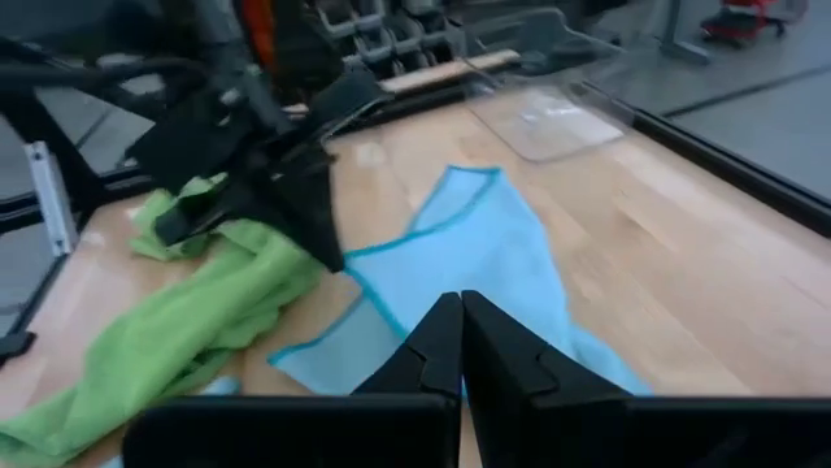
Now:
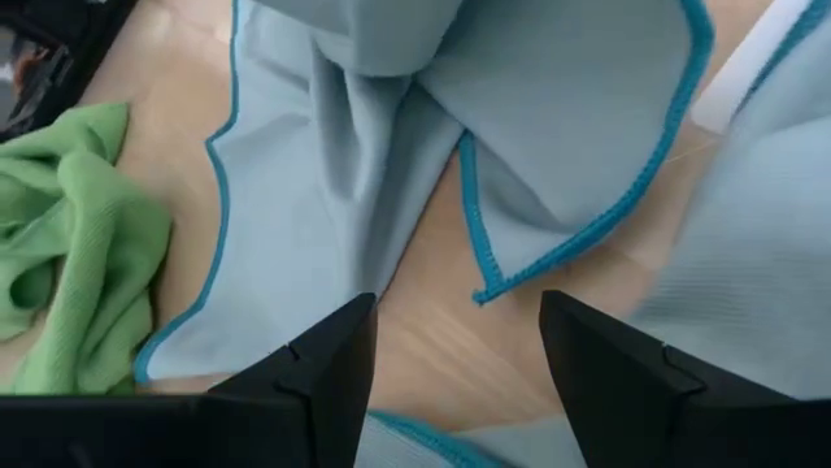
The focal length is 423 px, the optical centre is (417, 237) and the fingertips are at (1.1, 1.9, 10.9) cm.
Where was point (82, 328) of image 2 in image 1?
[245, 306]
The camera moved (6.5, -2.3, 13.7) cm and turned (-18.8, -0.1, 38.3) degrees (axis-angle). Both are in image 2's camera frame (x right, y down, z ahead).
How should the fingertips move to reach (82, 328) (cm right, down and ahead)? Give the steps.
Same point in image 1: (245, 306)
Lens distortion: small
Corrected for the turn = (245, 306) rotated by (18.8, 0.1, -38.3) degrees = (285, 265)
Shift in x = 285 - 82 = 203 px
Pixels from centre = 285 - 417 = -132 px
Depth = (focal length · move right - pixels from centre · move ahead) / shift = (423 · 6.5 - (-132) · 13.7) / 203 = (2749.5 - (-1808.4)) / 203 = 4557.9 / 203 = 22.5 cm
Right of the camera ≈ -18.1 cm
Down from the camera ≈ 4.9 cm
From the fingertips = (right, down, depth) - fingertips = (-18.1, 4.9, 22.5) - (1.1, 1.9, 10.9) = (-19.2, 3.0, 11.6) cm
Between the fingers? no
